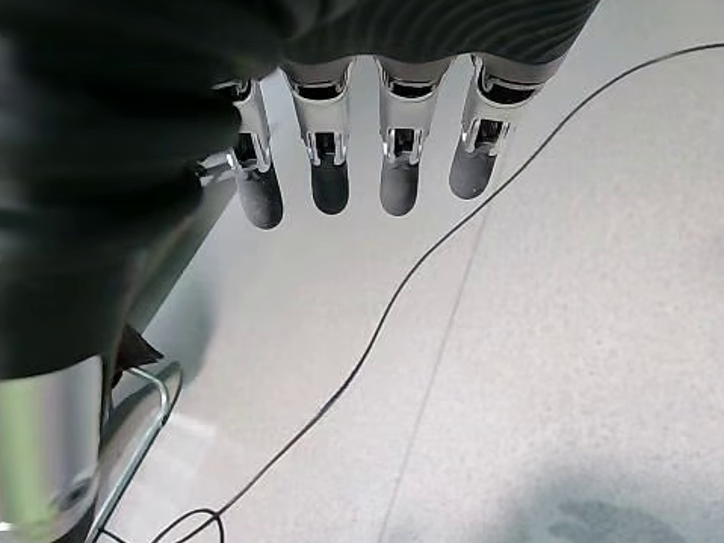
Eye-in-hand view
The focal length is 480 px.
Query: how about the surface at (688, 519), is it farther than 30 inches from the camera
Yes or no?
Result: no
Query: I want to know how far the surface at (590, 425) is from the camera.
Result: 54.1 centimetres
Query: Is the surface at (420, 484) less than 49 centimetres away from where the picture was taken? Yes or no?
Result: no
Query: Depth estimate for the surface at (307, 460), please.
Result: 76.9 centimetres
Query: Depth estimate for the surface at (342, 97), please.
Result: 12.5 centimetres
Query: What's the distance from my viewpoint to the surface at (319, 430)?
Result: 79.3 centimetres
